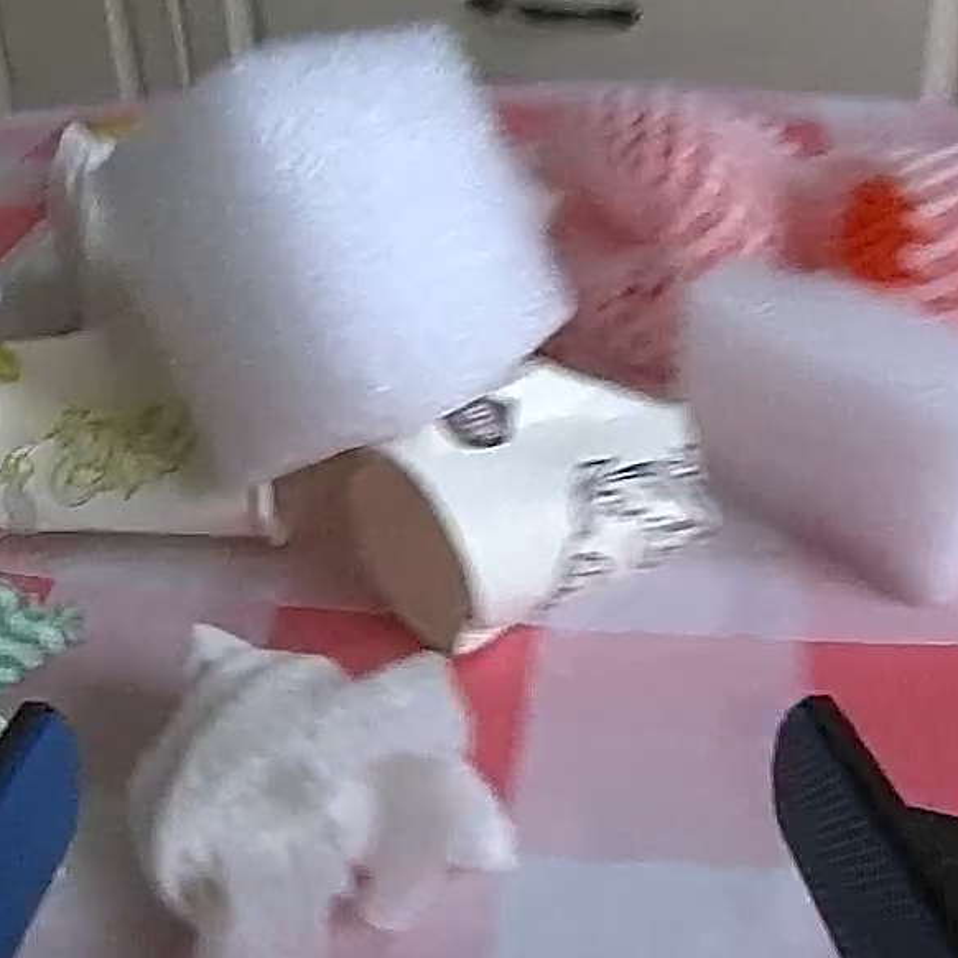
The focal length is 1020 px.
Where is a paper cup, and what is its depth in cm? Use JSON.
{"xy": [488, 537], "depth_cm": 17.7}
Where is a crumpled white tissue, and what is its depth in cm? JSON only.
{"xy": [323, 817], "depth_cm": 14.4}
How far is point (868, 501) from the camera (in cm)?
20.9
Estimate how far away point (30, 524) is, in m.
0.22
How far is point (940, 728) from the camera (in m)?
0.18
